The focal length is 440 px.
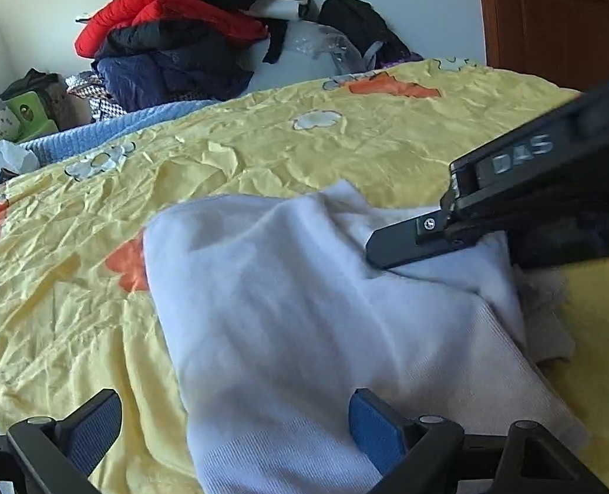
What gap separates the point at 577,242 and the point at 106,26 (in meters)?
1.656

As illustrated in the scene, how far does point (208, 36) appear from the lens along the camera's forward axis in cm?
134.2

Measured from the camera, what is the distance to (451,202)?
15.8cm

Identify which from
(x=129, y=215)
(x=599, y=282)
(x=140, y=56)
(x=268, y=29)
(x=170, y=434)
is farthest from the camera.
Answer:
(x=268, y=29)

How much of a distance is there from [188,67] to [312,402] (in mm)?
1383

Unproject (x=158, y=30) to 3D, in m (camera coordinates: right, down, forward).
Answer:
(-0.439, -0.712, 1.236)

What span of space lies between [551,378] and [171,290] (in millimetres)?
194

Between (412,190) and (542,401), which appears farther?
(412,190)

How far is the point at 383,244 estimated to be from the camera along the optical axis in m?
0.203

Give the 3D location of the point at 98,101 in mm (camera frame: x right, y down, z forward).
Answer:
(-729, -555, 1423)

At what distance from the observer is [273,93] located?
2.140ft

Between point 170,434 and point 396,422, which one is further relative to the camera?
point 170,434

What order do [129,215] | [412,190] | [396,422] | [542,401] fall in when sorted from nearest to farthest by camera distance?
[396,422] < [542,401] < [412,190] < [129,215]

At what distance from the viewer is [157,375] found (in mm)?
211

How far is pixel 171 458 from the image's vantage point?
16.8 cm

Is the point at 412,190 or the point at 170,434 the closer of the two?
the point at 170,434

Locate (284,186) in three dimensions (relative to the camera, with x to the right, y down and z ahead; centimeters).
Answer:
(-1.6, -5.2, 37.5)

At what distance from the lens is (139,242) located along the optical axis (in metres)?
0.332

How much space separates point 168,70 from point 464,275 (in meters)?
1.374

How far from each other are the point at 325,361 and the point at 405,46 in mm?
1863

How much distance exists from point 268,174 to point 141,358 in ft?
0.730

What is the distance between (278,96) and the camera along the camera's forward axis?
631 millimetres

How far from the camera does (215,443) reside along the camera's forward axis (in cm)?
14.3
